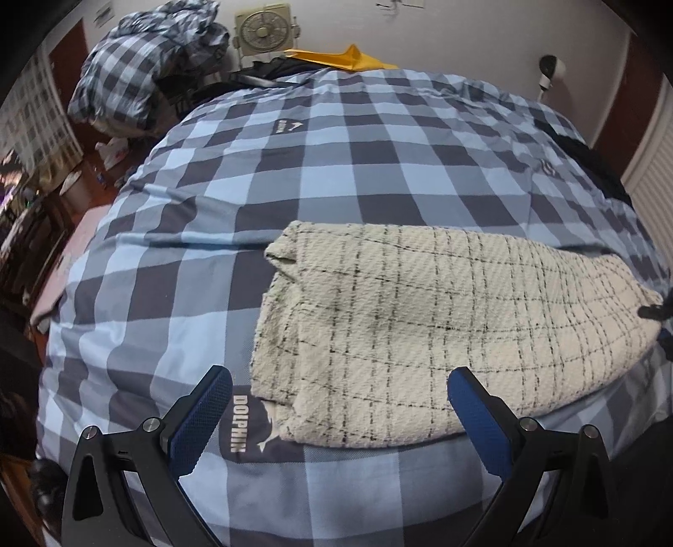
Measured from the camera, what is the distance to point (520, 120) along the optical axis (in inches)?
21.89

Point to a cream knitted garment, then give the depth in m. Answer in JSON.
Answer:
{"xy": [425, 332], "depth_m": 0.207}

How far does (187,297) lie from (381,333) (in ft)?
0.710

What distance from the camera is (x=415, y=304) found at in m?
0.207

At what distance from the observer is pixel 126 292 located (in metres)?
0.259

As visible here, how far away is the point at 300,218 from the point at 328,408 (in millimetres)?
226

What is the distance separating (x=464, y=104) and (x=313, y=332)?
2.658 feet

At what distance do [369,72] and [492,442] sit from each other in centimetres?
95.1

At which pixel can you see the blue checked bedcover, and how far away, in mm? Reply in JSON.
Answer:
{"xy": [336, 168], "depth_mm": 372}

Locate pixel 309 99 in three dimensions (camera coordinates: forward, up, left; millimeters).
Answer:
(538, 503, 84)

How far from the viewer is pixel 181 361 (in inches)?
8.78

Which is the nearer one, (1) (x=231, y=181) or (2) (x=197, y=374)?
(2) (x=197, y=374)

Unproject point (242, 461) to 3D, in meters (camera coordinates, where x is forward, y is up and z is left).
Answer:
(0.178, -0.148, 0.086)

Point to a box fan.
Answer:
(263, 31)

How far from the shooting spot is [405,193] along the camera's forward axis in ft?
1.126

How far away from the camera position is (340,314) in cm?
20.7

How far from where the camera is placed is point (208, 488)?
0.161 meters

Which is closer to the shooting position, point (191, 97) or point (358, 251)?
point (358, 251)

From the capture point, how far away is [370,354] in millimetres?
202
